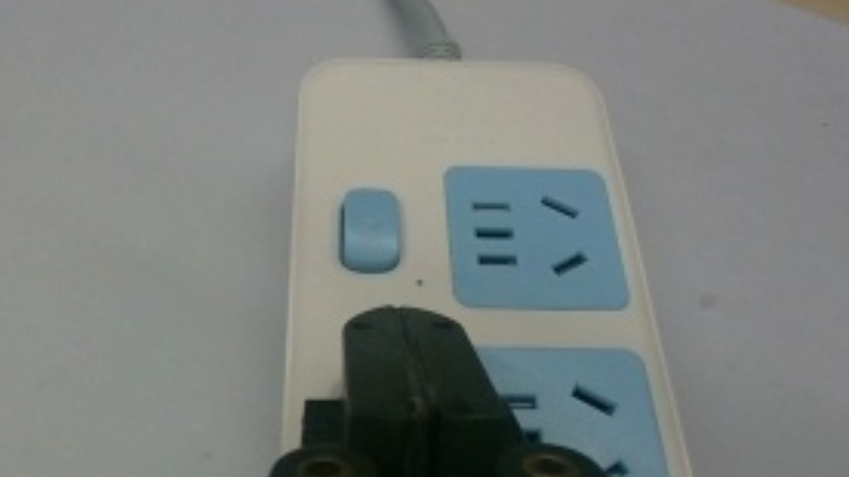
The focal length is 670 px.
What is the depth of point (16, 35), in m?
0.201
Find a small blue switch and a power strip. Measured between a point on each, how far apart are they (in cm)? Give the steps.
Small blue switch: pixel (373, 213), depth ≈ 13.3 cm
Power strip: pixel (462, 220), depth ≈ 13.5 cm
Offset in the image plane ≈ 1.8 cm
Depth offset = 13.5 - 13.3 = 0.2 cm
Total distance = √(offset in the image plane² + depth offset²) = √(1.8² + 0.2²) = 1.8 cm
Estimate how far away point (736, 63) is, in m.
0.203
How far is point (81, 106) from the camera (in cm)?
18.8
